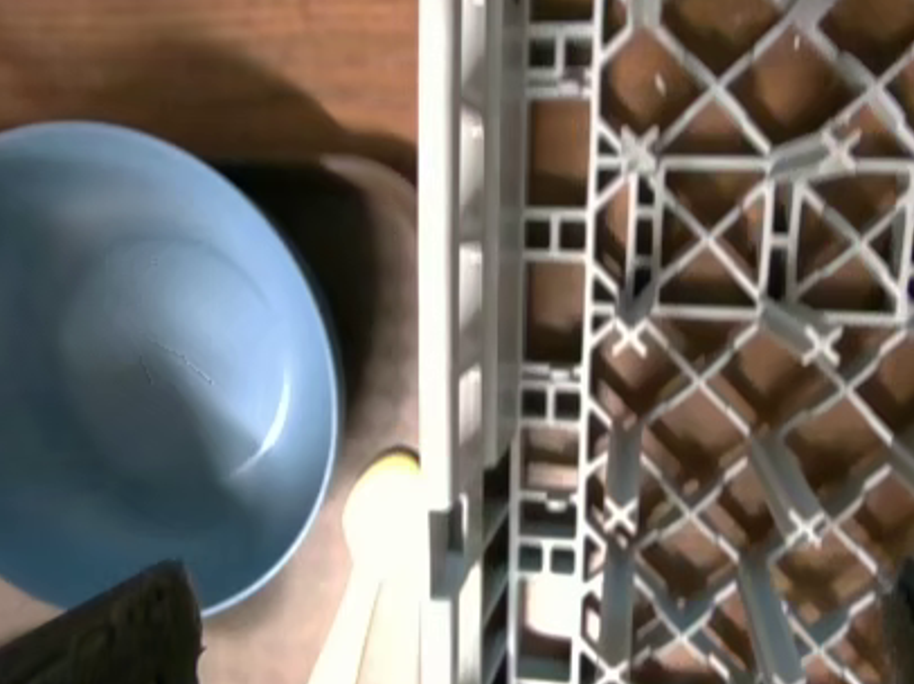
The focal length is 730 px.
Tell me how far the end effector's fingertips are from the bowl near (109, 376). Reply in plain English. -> The bowl near (109, 376) is located 12.1 inches from the end effector's fingertips.
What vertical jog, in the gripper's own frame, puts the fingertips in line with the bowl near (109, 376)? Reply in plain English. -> The up/down offset of the bowl near (109, 376) from the tool axis, in the tool frame, is 3.0 inches down.
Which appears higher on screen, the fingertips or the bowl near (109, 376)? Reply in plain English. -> The bowl near (109, 376) is higher in the picture.
